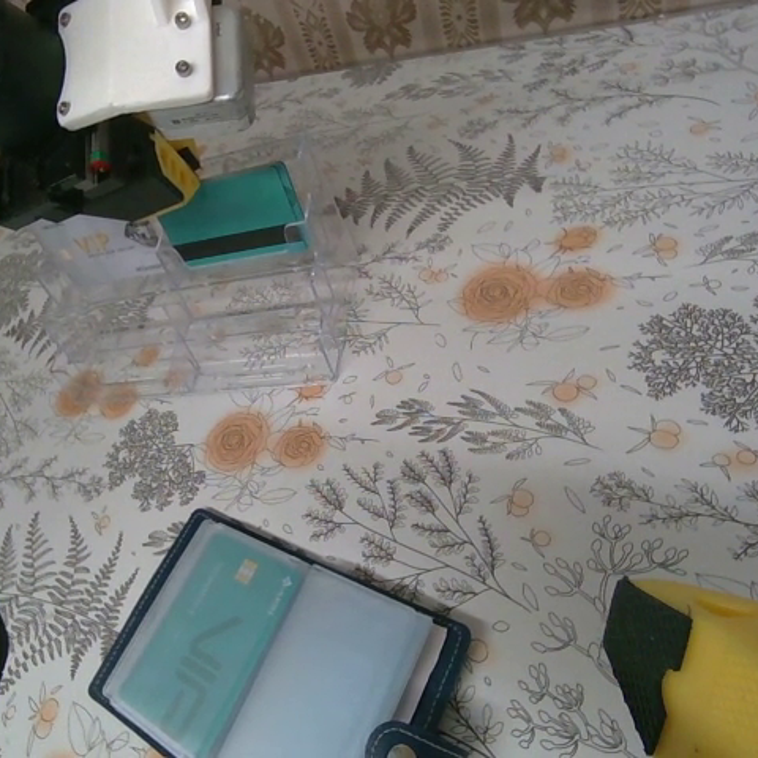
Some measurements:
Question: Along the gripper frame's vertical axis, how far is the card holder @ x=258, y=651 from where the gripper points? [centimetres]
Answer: Down by 15.0 centimeters.

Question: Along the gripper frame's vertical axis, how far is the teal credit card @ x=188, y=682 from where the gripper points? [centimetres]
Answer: Down by 16.6 centimeters.

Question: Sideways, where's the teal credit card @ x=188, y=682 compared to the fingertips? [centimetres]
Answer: Left by 5.0 centimeters.

